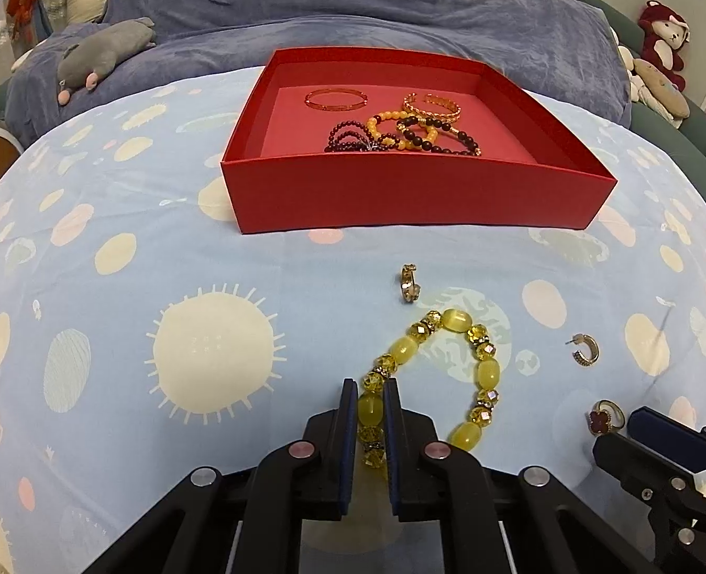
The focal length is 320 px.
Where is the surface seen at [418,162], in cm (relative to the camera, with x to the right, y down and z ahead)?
(3.1, -6.0, 14.6)

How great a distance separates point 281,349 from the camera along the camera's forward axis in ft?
0.45

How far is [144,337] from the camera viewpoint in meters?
0.14

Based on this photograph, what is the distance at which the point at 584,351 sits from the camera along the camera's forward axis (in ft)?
0.46

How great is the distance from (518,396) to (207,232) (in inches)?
7.37

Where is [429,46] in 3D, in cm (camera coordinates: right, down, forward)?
(19.9, -66.6, 69.0)

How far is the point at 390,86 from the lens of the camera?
318 millimetres

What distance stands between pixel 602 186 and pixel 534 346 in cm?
12.3

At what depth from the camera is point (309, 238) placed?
0.572ft

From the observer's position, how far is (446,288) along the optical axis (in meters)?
0.16

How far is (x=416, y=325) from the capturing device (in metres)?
0.14

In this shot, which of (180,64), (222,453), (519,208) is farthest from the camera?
(180,64)

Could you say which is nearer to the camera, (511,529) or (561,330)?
(511,529)

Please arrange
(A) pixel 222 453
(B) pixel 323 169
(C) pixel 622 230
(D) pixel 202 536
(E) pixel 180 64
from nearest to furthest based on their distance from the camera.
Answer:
(D) pixel 202 536, (A) pixel 222 453, (B) pixel 323 169, (C) pixel 622 230, (E) pixel 180 64

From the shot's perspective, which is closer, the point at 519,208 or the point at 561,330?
the point at 561,330

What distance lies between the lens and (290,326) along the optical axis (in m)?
0.14

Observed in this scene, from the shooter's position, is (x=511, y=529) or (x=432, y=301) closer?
(x=511, y=529)

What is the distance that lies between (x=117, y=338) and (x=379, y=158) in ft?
0.53

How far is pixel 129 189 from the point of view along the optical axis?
0.20 m

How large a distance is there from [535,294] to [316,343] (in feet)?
0.40

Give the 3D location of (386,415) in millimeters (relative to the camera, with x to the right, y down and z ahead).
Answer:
(10, 41, 96)

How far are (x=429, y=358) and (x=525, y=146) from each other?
9.55 inches

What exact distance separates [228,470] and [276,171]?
132mm
